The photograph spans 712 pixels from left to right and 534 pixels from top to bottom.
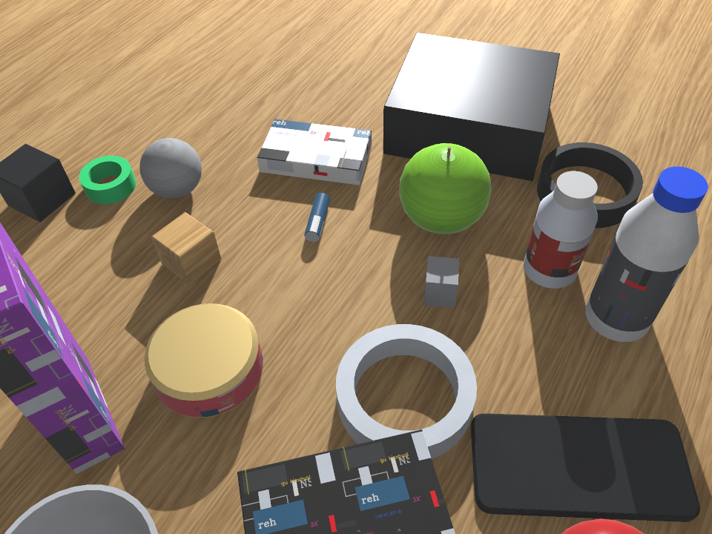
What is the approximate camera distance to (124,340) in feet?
1.771

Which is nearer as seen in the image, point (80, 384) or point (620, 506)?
point (80, 384)

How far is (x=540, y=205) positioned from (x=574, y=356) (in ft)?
0.400

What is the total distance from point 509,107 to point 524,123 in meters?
0.027

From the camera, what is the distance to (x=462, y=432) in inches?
18.61

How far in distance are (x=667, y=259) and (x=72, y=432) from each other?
0.413 metres

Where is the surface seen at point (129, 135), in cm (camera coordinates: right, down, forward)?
(-24.1, -14.0, 70.4)

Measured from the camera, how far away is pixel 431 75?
659mm

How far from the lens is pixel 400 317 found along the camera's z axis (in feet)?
1.798

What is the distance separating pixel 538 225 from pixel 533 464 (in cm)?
18.5

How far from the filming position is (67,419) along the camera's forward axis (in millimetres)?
422

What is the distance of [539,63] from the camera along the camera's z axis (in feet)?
2.190

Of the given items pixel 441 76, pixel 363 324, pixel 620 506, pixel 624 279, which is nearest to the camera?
pixel 620 506

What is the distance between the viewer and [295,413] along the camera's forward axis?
495mm

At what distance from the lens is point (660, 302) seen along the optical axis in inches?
19.32

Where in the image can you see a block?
(441, 282)

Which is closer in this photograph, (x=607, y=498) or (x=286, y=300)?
(x=607, y=498)

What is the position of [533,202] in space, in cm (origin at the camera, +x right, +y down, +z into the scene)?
(16.9, -6.1, 62.8)
